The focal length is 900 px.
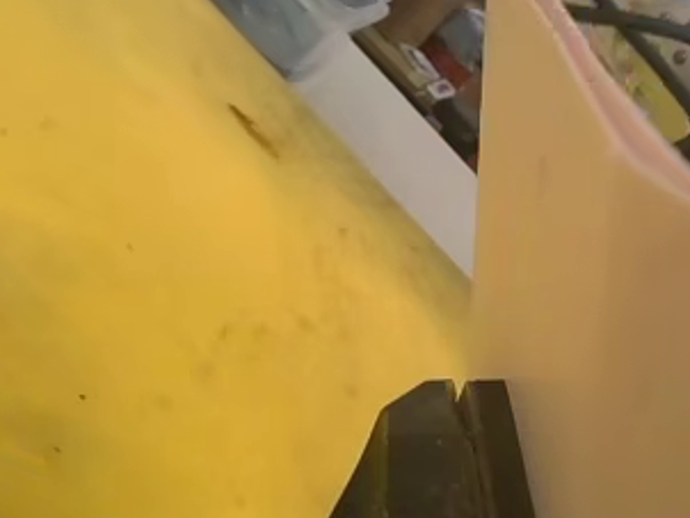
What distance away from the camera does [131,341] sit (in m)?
0.230

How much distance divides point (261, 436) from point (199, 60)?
20.1cm

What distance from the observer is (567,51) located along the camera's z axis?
71mm

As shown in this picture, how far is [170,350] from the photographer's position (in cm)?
23.9

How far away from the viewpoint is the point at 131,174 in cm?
28.5

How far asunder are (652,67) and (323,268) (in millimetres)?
165

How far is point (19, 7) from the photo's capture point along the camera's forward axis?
0.303 m

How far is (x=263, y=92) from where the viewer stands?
1.373 ft

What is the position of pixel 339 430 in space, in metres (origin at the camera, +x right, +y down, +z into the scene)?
(-0.001, 0.052, 0.272)

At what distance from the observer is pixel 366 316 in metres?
0.340

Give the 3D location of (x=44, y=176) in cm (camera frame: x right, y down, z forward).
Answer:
(-8.0, -2.1, 25.1)

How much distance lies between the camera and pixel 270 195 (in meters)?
0.351

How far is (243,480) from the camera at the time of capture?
0.739 ft

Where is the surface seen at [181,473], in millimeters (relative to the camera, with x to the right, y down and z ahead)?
(-38, 50, 210)
